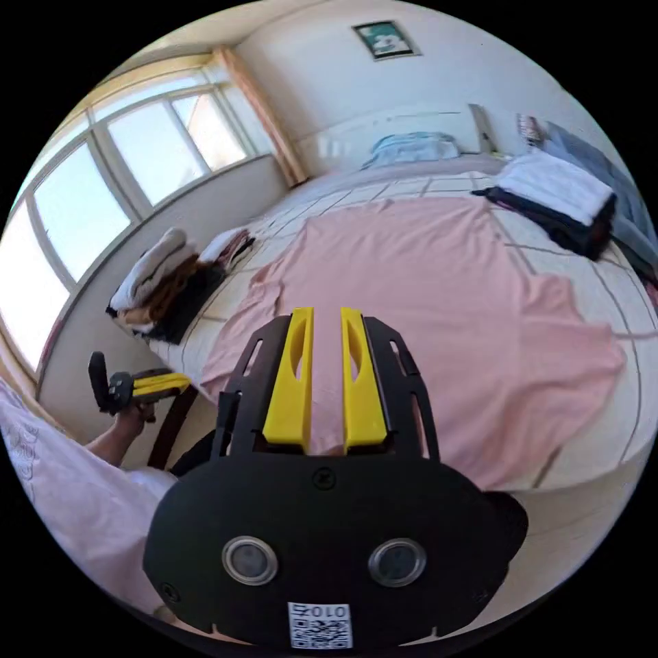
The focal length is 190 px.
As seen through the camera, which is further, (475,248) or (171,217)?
(171,217)

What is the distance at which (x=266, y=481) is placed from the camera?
0.141 ft

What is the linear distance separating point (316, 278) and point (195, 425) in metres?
1.540

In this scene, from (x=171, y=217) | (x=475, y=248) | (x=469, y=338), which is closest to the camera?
(x=469, y=338)

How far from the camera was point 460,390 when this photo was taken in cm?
16.8

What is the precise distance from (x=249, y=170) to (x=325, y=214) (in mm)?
1631

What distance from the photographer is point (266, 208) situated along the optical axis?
62.86 inches

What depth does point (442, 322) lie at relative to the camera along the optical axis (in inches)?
8.75

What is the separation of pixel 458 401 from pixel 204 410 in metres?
1.640

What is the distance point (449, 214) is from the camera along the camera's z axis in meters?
0.378

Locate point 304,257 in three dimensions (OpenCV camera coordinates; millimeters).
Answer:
(-61, -206, 487)

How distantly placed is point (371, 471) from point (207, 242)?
1787 mm

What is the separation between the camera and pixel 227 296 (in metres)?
0.555

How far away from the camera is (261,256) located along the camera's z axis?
65.5 centimetres

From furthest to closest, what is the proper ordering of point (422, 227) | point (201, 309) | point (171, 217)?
point (171, 217) > point (201, 309) > point (422, 227)

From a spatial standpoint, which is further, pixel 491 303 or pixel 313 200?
pixel 313 200

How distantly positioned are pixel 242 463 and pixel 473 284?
1.067 feet

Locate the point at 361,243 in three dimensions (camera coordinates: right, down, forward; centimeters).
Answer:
(8.1, -21.4, 42.0)

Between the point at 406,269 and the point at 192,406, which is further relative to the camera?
the point at 192,406

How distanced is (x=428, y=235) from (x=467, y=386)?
12.99 inches

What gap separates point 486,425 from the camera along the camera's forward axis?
134 mm

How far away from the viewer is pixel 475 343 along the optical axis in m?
0.186

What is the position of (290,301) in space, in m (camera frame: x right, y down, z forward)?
(-0.073, -0.065, 0.377)
